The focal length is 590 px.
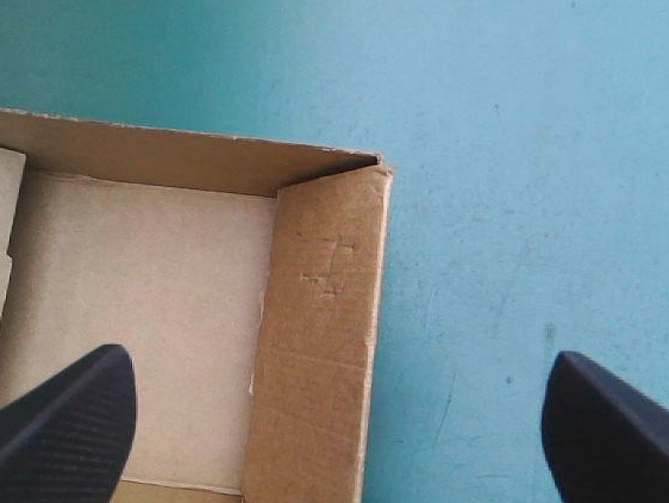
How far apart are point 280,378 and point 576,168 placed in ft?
0.734

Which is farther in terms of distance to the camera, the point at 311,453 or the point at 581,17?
the point at 581,17

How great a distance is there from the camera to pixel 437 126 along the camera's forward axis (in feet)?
1.238

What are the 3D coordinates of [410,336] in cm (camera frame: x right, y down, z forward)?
(4.6, 5.2, 35.9)

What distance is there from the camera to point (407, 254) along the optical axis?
1.202 ft

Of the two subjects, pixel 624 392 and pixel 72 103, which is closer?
pixel 624 392

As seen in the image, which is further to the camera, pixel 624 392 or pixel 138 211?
pixel 138 211

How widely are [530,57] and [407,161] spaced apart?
0.106 m

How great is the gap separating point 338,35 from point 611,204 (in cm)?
20.5

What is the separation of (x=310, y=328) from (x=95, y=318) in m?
0.150

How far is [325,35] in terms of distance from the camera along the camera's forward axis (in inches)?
15.30

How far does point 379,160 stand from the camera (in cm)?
25.6

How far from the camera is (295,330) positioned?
30.3cm

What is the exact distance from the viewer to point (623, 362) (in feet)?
1.152

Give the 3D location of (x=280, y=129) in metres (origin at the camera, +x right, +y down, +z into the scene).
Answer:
(-0.035, -0.079, 0.380)

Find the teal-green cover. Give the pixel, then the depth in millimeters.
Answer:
(550, 155), 372 millimeters

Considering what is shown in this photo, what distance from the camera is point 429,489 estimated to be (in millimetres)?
344

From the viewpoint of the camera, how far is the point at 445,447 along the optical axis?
0.348 metres
